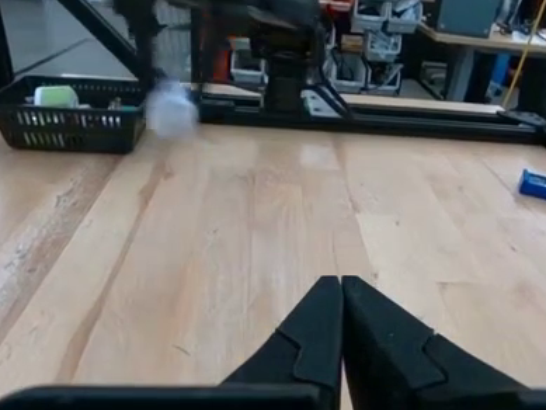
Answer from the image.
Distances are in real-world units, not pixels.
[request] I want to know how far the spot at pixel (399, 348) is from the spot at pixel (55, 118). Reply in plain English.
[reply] The segment joining the spot at pixel (399, 348) and the spot at pixel (55, 118) has a length of 47.7 cm.
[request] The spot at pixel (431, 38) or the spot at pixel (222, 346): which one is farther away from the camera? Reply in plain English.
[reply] Of the spot at pixel (431, 38) and the spot at pixel (222, 346), the more remote from the camera is the spot at pixel (431, 38).
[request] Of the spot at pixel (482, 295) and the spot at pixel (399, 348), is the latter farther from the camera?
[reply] No
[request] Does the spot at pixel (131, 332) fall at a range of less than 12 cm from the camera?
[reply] No
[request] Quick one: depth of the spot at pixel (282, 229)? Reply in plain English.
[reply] The estimated depth of the spot at pixel (282, 229) from the camera is 39.1 cm.
